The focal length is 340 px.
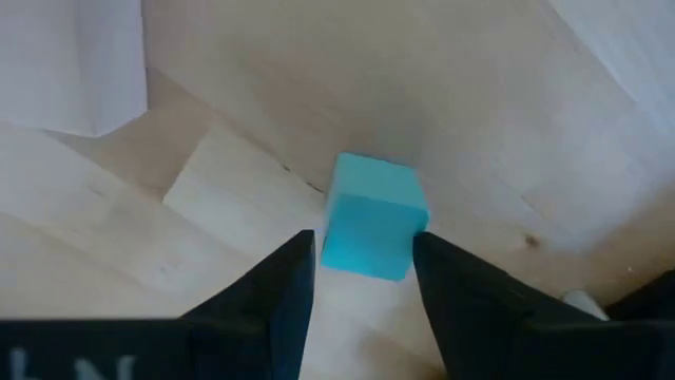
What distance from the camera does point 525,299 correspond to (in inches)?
2.45

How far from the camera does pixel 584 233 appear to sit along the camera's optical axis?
0.465ft

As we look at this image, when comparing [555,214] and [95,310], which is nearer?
[555,214]

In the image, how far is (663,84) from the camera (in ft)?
0.37

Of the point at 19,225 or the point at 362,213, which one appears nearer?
the point at 362,213

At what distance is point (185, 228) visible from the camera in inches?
5.95

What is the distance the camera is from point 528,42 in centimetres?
10.8

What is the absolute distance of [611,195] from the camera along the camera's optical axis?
0.436ft

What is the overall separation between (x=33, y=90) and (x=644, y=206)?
21.1 cm

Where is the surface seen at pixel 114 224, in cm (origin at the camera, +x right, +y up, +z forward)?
(-10.0, -1.6, 15.2)

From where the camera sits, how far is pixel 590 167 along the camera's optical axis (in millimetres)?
127

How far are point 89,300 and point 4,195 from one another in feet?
0.21

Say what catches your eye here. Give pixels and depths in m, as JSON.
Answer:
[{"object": "small teal block", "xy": [371, 216], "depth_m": 0.103}]

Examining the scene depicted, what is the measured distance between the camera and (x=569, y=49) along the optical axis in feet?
0.36

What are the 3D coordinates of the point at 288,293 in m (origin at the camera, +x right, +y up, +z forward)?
(-0.010, -0.022, 0.070)

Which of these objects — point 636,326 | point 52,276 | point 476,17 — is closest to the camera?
point 636,326

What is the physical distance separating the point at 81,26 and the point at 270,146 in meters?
0.06

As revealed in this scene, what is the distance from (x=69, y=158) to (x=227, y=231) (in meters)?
0.07
